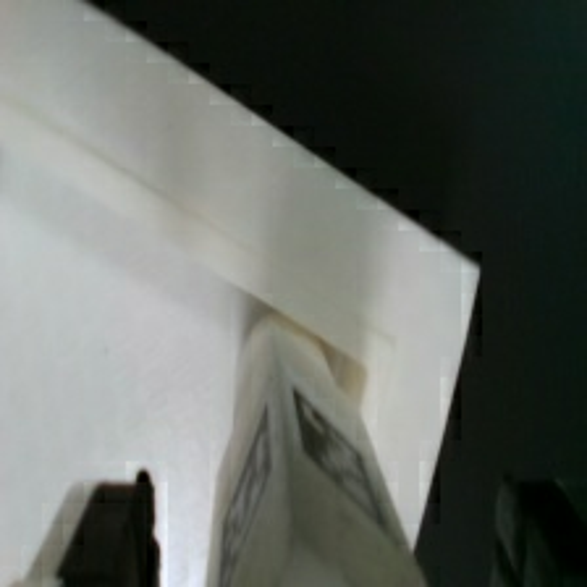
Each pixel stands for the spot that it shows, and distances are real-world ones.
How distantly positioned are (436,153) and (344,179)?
1.87 inches

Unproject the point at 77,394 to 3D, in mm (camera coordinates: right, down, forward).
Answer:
(-74, 20, 140)

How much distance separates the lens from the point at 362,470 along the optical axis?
9.1cm

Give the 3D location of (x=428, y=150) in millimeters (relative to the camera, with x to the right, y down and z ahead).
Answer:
(46, -27, 145)

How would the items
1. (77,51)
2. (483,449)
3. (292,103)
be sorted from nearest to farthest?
(77,51), (292,103), (483,449)

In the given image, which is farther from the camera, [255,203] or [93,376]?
[93,376]

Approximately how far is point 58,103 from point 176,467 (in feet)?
0.250

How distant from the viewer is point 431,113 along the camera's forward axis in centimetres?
14.4

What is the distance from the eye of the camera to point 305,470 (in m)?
0.072

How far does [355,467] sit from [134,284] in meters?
0.086

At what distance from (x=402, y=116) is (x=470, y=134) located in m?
0.025

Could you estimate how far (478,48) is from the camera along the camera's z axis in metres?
0.143

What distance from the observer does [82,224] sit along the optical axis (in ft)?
0.441

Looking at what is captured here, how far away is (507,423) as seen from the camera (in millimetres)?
159

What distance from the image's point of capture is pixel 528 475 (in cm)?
16.1

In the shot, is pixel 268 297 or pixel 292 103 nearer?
pixel 268 297

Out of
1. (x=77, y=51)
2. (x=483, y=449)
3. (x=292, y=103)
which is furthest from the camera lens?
(x=483, y=449)

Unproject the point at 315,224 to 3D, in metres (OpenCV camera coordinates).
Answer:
(0.005, -0.010, 0.116)

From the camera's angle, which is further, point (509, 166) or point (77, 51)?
point (509, 166)

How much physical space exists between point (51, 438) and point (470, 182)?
6.04 inches

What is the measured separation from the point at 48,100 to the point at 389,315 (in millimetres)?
97

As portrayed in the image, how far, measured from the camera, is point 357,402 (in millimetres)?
122

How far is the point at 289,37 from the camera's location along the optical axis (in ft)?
0.448
